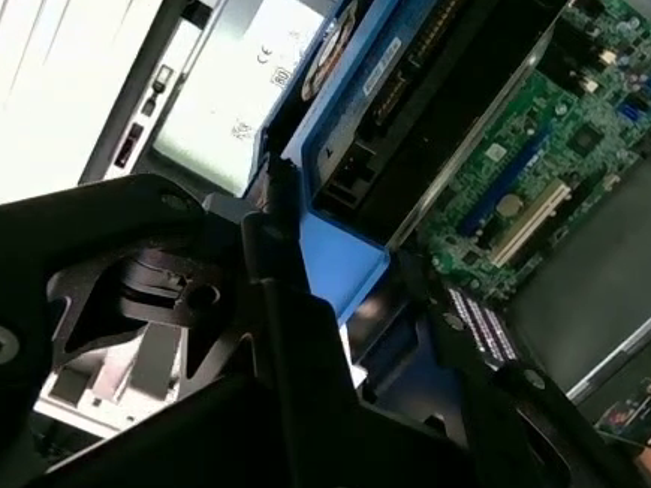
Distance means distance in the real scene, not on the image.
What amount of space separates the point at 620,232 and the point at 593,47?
0.138 meters

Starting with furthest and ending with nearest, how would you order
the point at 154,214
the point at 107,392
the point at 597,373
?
the point at 107,392 > the point at 597,373 > the point at 154,214

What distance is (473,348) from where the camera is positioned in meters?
0.117

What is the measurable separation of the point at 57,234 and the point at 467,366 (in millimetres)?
73

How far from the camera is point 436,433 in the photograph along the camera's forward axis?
3.54 inches

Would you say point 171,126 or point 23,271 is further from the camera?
point 171,126

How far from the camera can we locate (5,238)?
7.9 centimetres

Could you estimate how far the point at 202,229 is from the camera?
0.359 ft

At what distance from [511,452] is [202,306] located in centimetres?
5.8

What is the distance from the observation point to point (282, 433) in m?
0.071

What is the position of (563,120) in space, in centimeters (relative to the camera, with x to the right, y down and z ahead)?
(18.1, -9.4, 46.6)

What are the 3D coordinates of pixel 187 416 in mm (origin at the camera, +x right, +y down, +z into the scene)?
(-17, 22, 73)

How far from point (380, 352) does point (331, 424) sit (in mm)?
55

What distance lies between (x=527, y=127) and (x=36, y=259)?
0.442 meters

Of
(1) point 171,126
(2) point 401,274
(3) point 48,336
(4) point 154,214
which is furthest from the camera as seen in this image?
(1) point 171,126

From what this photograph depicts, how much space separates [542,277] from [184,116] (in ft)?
1.135

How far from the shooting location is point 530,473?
0.281ft

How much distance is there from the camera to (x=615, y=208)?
0.481m

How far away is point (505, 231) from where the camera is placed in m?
0.505

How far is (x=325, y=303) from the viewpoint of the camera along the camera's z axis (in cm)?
9.7

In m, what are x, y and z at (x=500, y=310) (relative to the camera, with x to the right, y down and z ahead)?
(0.157, 0.061, 0.541)

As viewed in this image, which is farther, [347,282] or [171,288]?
[347,282]

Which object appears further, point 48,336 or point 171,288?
point 171,288
